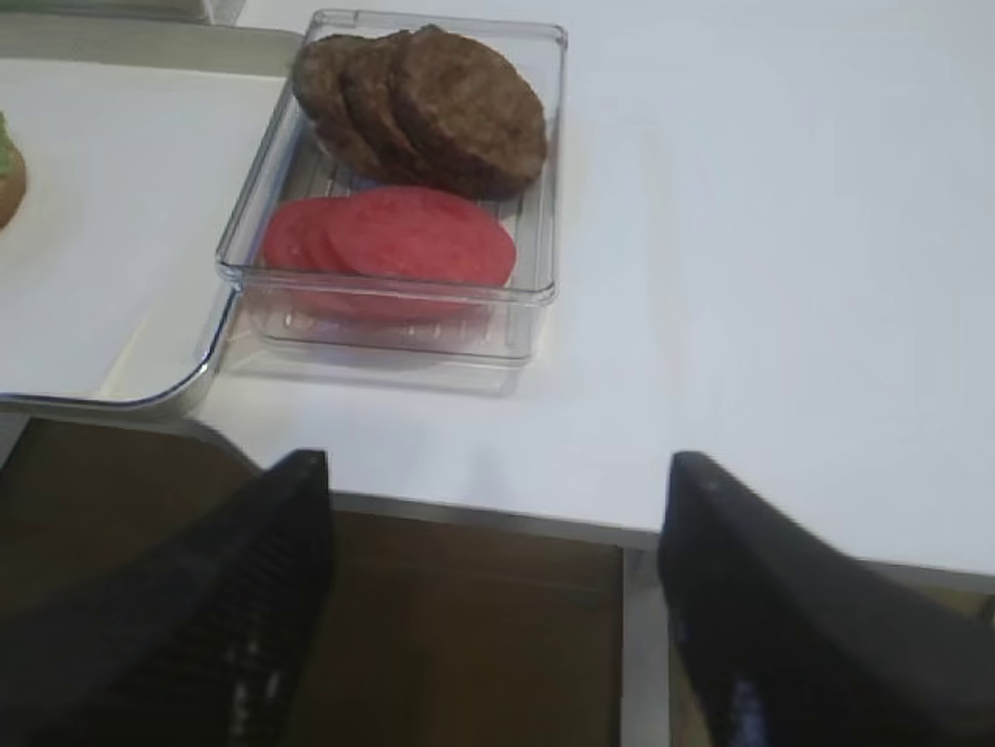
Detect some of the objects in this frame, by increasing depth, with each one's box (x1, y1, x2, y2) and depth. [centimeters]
1. clear plastic container: [218, 11, 567, 366]; 31.5 cm
2. red tomato slice: [302, 210, 353, 274]; 31.5 cm
3. red tomato slice: [261, 198, 336, 269]; 32.3 cm
4. red tomato slice: [314, 187, 516, 286]; 33.1 cm
5. brown burger patty: [292, 34, 389, 181]; 34.3 cm
6. brown burger patty: [340, 31, 431, 182]; 34.6 cm
7. burger: [0, 112, 26, 229]; 35.4 cm
8. brown burger patty: [392, 26, 547, 198]; 35.8 cm
9. white metal tray: [0, 14, 300, 412]; 40.1 cm

